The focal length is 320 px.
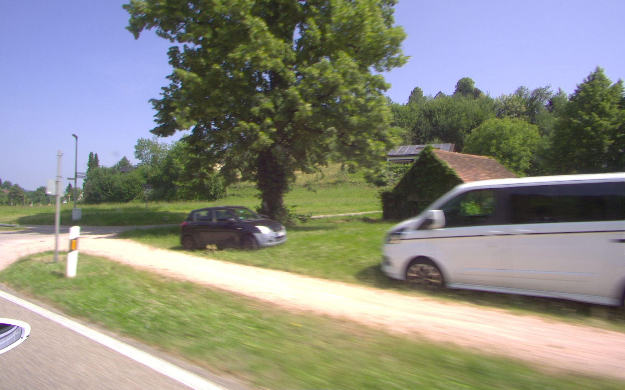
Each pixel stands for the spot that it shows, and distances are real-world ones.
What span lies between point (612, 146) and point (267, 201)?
1239 inches

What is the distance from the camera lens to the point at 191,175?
18789 millimetres

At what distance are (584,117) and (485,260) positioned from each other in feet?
114

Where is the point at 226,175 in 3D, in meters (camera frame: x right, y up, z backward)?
(-4.21, 1.19, -15.52)

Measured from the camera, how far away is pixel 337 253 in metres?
8.90

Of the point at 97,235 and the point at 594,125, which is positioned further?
the point at 594,125

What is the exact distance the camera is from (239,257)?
8.93 meters

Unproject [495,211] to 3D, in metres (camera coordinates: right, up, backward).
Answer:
(2.87, -0.16, -5.03)

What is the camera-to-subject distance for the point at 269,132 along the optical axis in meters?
13.6

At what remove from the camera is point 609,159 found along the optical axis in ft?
106

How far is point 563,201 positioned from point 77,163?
28.2m

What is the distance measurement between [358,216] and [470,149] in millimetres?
37300

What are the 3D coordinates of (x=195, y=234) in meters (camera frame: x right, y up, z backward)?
(-3.94, -1.08, -10.73)

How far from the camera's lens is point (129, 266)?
7505mm

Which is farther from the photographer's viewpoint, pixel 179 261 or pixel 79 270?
pixel 179 261

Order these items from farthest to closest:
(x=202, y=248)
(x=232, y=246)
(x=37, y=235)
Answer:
1. (x=37, y=235)
2. (x=202, y=248)
3. (x=232, y=246)

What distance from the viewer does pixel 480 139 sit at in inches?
2063

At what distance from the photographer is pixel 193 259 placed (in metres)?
9.22

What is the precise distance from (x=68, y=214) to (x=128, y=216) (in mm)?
6250

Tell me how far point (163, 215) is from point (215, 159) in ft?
37.4

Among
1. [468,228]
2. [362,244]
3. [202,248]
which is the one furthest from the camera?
[202,248]

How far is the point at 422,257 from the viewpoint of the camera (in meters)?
6.03

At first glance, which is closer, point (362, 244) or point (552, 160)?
point (362, 244)
